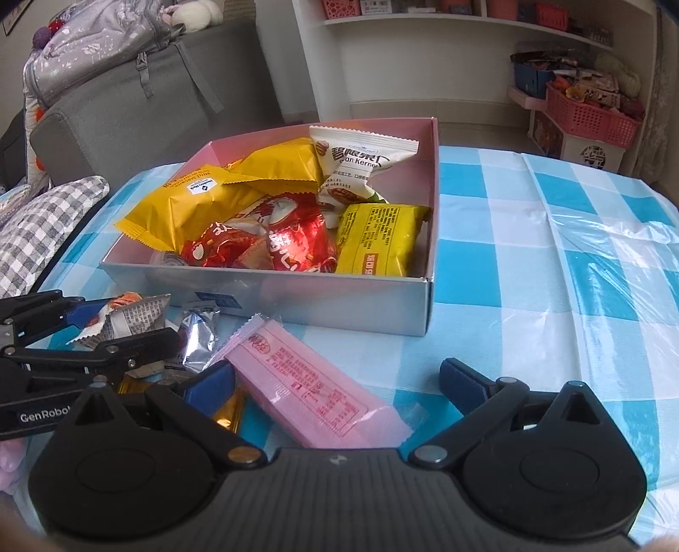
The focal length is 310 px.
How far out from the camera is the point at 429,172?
25.5cm

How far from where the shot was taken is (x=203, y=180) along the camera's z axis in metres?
0.21

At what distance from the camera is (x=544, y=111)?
73.0 centimetres

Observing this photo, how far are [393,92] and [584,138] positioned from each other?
2.325ft

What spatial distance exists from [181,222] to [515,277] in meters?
0.22

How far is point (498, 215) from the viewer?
8.56 inches

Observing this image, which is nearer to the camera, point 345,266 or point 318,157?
point 345,266

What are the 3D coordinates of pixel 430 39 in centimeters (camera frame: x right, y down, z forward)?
(32.7, -86.8, 81.2)

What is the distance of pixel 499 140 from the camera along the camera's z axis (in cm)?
92.2

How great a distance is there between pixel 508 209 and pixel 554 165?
118mm

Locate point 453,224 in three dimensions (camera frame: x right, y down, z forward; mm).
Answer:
(87, -47, 219)

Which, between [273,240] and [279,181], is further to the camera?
[279,181]

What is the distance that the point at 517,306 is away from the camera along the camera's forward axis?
165 mm

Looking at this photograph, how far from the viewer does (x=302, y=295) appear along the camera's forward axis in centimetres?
16.0

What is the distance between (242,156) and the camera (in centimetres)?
32.4

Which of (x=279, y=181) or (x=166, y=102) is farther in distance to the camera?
(x=166, y=102)

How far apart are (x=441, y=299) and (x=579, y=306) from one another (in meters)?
0.09

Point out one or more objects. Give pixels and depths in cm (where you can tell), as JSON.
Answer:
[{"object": "grey sofa", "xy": [127, 111], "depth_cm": 42.6}, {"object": "box", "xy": [339, 301], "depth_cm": 15.6}, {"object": "silver foil packet", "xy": [197, 335], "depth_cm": 18.3}, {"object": "pink basket", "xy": [590, 114]}, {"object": "checked cushion", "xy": [38, 229]}, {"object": "gold packet", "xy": [229, 414], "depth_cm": 14.9}]
